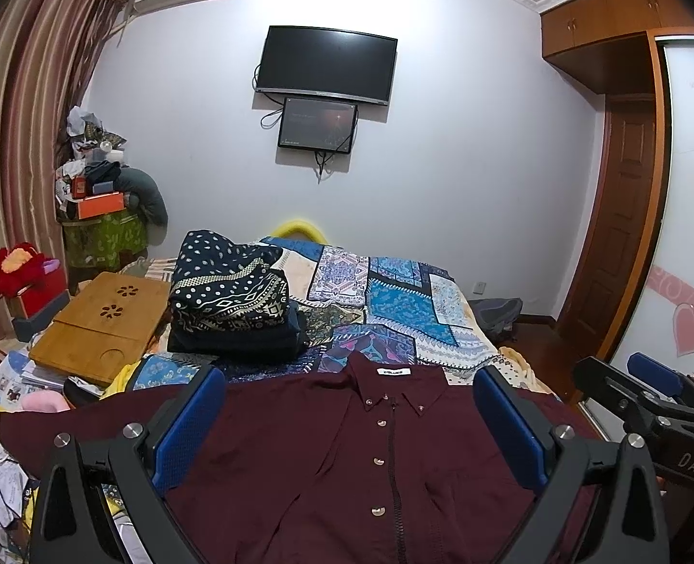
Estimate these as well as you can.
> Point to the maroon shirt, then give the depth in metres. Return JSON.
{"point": [358, 484], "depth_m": 0.27}
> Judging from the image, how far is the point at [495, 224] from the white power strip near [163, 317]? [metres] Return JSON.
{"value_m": null}
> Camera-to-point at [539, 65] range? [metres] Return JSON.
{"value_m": 1.34}
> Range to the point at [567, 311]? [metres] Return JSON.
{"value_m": 1.94}
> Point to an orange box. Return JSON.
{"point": [100, 205]}
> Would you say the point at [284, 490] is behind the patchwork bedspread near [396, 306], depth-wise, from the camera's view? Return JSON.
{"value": false}
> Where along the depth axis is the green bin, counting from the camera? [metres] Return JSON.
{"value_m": 1.16}
